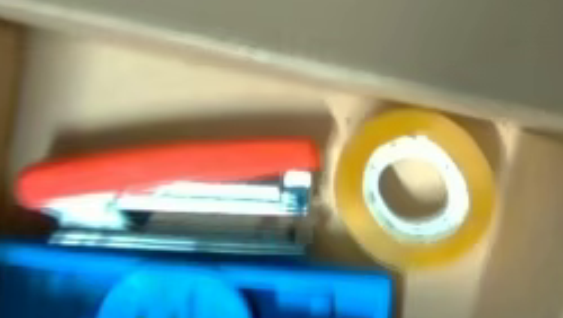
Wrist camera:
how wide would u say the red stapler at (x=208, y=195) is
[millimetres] 36 millimetres
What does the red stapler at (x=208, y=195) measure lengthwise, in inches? 4.0 inches
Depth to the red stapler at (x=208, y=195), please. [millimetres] 255 millimetres
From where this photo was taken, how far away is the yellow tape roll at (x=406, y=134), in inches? 10.0 inches
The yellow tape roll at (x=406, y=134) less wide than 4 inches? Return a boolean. True
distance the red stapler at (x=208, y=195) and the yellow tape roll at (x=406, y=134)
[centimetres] 7.2 centimetres
